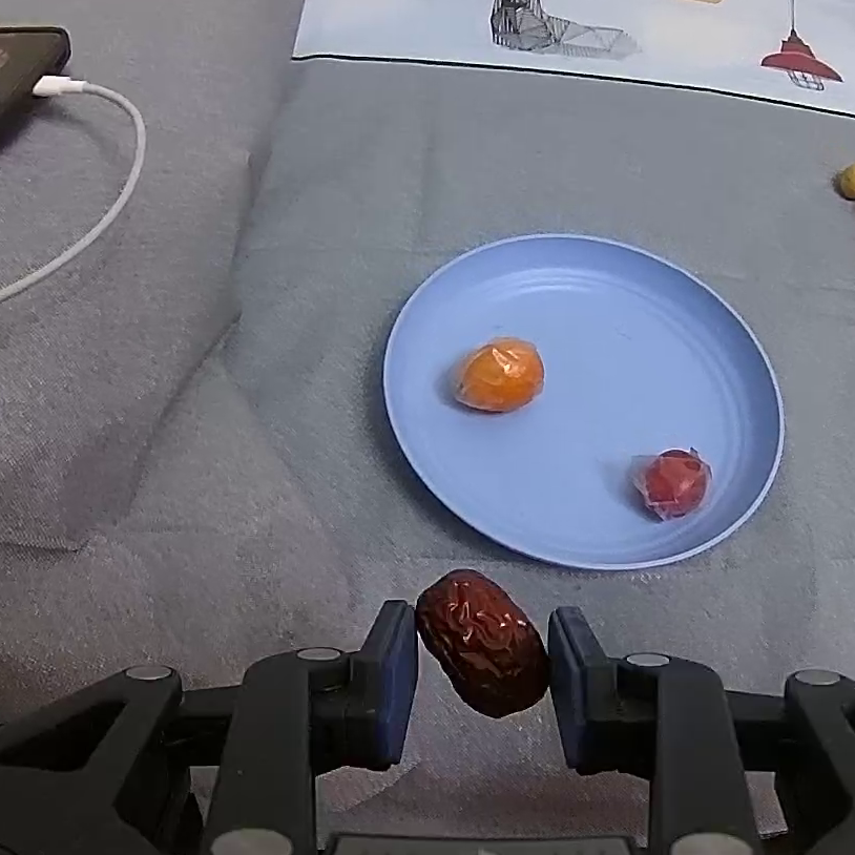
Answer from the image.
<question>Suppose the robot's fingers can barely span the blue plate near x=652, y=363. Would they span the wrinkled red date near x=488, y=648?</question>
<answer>Yes</answer>
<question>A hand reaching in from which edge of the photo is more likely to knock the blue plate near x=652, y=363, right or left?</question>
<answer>Right</answer>
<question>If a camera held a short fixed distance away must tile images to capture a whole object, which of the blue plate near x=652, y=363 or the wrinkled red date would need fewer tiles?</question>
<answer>The wrinkled red date</answer>
